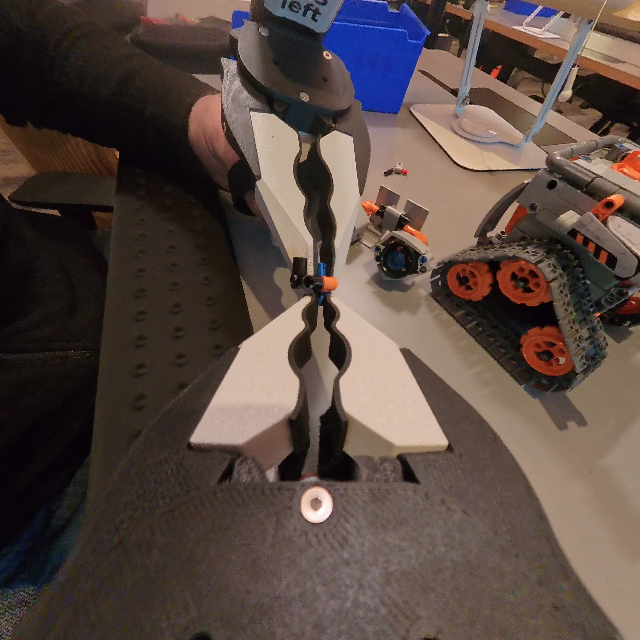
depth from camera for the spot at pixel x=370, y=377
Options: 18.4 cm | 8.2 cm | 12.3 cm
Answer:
8.2 cm
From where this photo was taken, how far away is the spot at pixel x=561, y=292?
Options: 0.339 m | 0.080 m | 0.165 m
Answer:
0.165 m
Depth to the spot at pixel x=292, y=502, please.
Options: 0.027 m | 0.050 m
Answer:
0.050 m
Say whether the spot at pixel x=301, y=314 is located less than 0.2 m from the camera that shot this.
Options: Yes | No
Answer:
Yes
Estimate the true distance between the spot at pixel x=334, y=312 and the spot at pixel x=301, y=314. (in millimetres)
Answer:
15 mm.
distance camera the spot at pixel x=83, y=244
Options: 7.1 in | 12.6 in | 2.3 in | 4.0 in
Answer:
12.6 in
